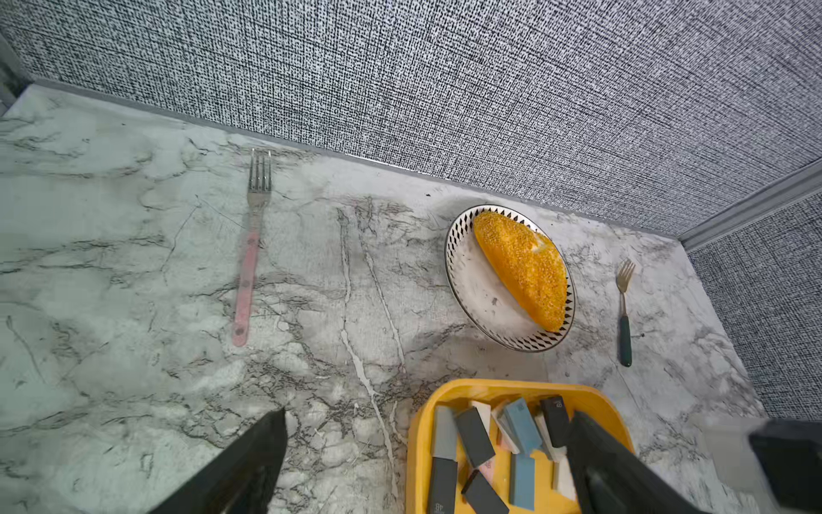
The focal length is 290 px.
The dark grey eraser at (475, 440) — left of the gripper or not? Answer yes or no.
no
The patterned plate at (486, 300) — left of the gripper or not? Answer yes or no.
no
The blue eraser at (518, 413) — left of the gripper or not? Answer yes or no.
no
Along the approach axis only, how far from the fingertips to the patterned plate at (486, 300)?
254 mm
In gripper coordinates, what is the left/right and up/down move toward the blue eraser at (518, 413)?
right: 99 mm, then down: 170 mm
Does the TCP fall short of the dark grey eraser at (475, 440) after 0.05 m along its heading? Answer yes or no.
yes
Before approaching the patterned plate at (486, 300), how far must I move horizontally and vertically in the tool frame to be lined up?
right: 88 mm, then down: 126 mm
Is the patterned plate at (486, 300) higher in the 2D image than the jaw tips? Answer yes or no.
yes
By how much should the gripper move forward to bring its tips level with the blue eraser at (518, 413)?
132 mm
